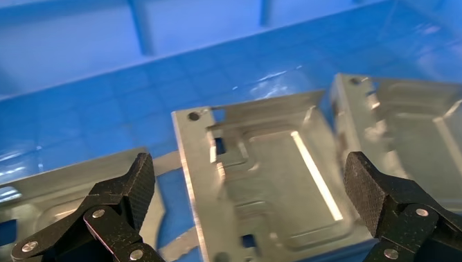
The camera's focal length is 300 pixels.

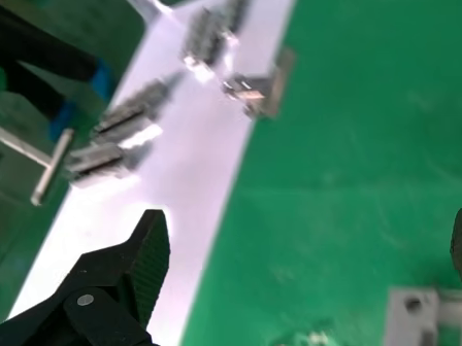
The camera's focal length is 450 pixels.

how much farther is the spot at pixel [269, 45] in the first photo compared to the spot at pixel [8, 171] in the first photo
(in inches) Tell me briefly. The spot at pixel [269, 45] in the first photo is 4.0 inches farther back.
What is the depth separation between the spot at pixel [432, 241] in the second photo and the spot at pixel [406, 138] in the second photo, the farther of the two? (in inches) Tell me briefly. Something like 1.8 inches.
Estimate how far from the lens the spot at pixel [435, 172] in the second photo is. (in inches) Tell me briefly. The depth is 10.2 inches.
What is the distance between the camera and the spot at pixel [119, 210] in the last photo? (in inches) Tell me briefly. Its depth is about 25.6 inches.
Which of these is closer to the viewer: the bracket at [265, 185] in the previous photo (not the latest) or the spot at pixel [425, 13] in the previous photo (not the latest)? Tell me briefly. The bracket at [265, 185] in the previous photo (not the latest) is closest.
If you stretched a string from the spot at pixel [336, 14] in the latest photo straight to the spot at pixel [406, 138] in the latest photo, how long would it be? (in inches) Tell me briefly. My estimate is 6.3 inches.
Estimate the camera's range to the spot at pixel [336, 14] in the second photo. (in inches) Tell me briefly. Maybe 15.5 inches.
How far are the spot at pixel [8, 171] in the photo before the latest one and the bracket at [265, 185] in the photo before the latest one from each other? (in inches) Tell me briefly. The distance is about 8.3 inches.
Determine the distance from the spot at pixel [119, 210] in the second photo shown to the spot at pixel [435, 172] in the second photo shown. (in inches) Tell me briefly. Around 19.0 inches, point to point.
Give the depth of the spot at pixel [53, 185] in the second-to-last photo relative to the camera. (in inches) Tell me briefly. Its depth is about 8.9 inches.
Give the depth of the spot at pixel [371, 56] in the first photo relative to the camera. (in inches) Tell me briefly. Roughly 12.9 inches from the viewpoint.
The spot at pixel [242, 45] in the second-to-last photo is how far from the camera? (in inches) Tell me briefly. Roughly 13.6 inches.
